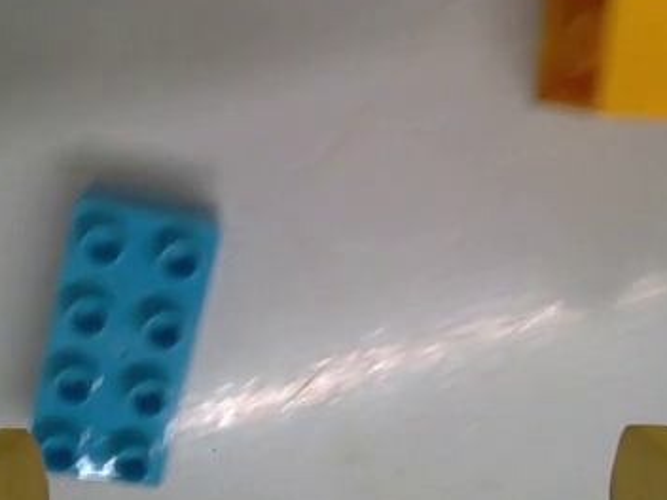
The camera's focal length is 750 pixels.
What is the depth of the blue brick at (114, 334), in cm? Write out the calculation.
Actual size ≈ 3.0 cm
Opposite edges: (53, 320), (192, 352)
Size in the image = √((192 − 53)² + (352 − 320)²) = 143 px
Depth = focal length × actual size / size in the image = 750 × 3.0 / 143 = 15.7 cm
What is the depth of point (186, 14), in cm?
17.0
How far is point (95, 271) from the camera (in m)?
0.158
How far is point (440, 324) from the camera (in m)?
0.196
